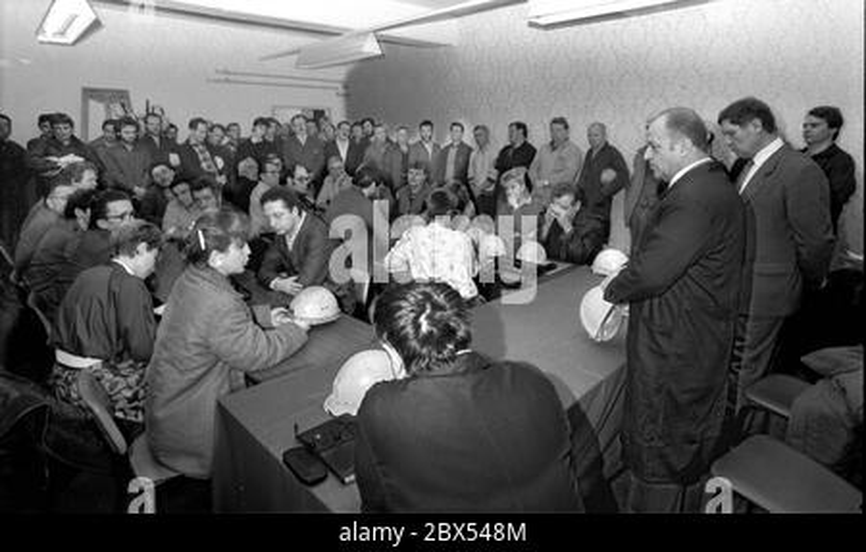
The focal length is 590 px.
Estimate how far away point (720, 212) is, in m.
1.788
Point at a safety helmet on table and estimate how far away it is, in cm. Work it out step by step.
Location: (358, 379)
Edge pixels: (328, 410), (385, 352)
Span in the image = sqrt((385 - 328)**2 + (410 - 352)**2) = 81 px
True span ~ 23.4 cm
Depth = focal length * true span / span in the image = 590 * 23.4 / 81 = 170.4 cm
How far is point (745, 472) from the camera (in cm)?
175.0
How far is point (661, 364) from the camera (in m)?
1.904
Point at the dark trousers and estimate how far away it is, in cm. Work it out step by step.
Location: (753, 352)
Edge pixels: (734, 410), (766, 316)
Span in the image = sqrt((766 - 734)**2 + (410 - 316)**2) = 99 px
True span ~ 41.8 cm
Depth = focal length * true span / span in the image = 590 * 41.8 / 99 = 249.1 cm
